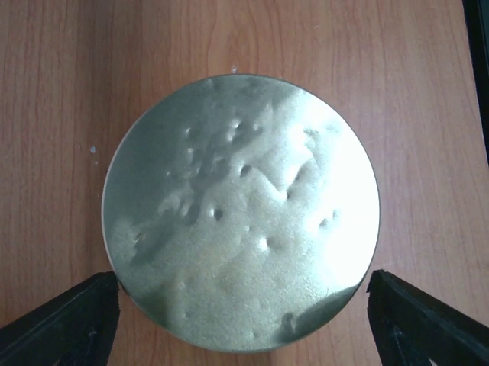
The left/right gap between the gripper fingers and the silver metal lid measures 0.1 cm to the left.
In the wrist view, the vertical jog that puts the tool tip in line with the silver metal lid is 3.0 cm up.
